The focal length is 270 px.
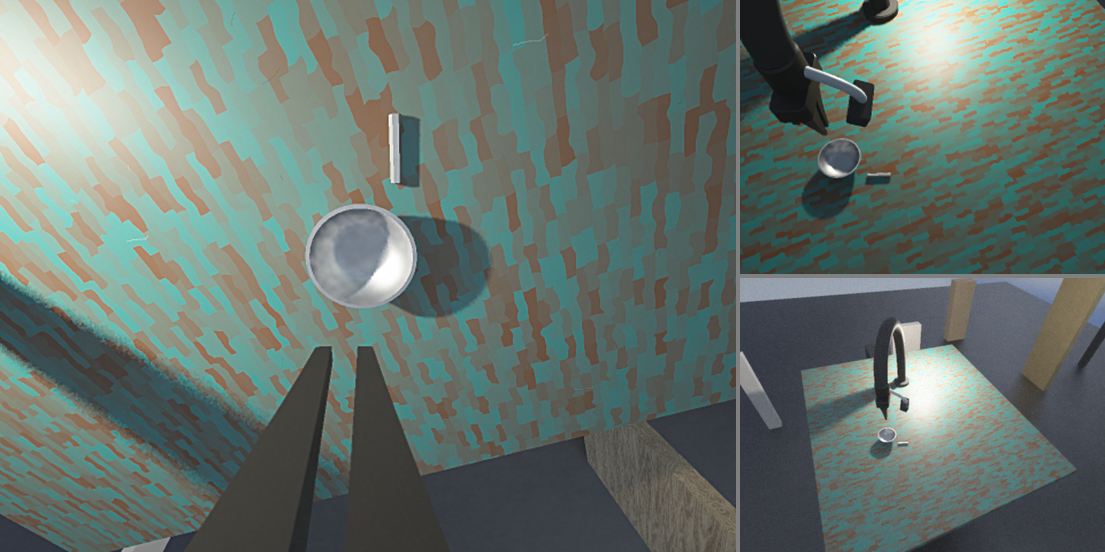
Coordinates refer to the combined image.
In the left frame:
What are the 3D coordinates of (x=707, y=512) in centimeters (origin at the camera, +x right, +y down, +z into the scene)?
(102.7, 71.4, 81.6)

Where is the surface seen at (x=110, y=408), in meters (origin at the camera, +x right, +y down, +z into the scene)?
(-0.299, 0.154, 0.312)

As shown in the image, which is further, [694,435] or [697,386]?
[694,435]

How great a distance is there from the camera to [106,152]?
0.199 meters

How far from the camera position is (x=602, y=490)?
1.805 metres

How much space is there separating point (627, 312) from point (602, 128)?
16.8cm

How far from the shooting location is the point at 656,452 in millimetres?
964

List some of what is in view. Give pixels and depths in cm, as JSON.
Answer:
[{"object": "bowl", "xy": [361, 256], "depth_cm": 22.6}]

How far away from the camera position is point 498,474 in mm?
1745

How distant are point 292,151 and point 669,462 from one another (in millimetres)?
1507

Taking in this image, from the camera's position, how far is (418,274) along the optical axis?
9.36 inches

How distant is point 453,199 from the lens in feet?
0.691

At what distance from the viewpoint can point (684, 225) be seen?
0.711ft

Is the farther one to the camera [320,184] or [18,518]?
[18,518]

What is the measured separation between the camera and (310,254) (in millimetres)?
201

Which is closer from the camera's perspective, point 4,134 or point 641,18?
point 641,18

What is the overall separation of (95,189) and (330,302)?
20.4cm

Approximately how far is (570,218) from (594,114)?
0.235ft
